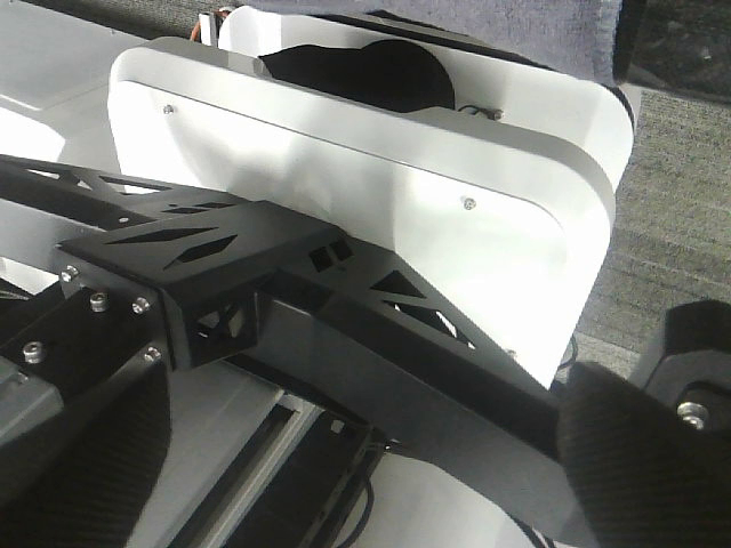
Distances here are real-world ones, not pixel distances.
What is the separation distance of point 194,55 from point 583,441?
0.497 metres

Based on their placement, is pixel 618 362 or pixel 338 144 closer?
pixel 338 144

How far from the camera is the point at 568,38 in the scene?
0.178m

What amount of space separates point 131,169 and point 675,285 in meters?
0.910

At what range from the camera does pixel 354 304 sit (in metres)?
0.373

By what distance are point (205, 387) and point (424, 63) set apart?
362 mm

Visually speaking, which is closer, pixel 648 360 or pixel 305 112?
pixel 648 360

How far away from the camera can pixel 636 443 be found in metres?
0.093

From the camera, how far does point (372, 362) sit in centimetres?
33.8

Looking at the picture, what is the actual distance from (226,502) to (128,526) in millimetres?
323

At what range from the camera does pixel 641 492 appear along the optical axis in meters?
0.091

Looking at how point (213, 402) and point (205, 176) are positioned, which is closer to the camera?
point (213, 402)

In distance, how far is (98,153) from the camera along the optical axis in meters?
0.805

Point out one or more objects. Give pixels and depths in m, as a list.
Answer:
- towel [503, 18]: 0.184 m

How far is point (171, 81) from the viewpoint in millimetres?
512

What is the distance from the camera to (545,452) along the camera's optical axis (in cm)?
27.4

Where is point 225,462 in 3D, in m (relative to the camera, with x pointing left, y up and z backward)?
(0.099, -0.147, -0.404)

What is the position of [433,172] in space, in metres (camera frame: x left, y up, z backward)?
(-0.051, 0.062, -0.435)
